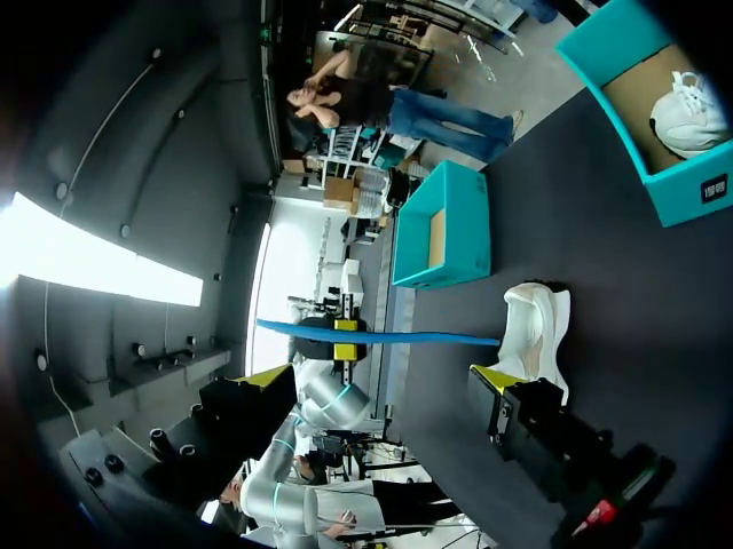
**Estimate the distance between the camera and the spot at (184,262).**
Approximately 9.2 feet.

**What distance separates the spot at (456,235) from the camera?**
Approximately 1.8 feet.

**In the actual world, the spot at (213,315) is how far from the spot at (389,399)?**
Approximately 14.5 feet.

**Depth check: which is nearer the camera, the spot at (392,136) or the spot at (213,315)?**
The spot at (392,136).

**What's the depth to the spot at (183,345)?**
Approximately 9.3 feet.

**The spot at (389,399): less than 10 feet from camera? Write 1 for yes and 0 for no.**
1

